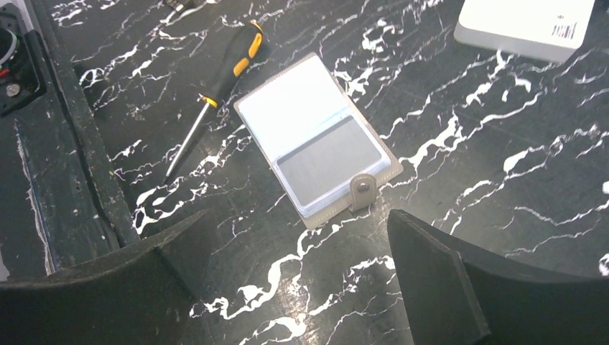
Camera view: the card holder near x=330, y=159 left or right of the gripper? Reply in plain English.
To reach the card holder near x=330, y=159, the hand has to go right.

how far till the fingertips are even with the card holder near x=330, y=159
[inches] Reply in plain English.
To be level with the card holder near x=330, y=159, the gripper must still advance 4.5 inches.

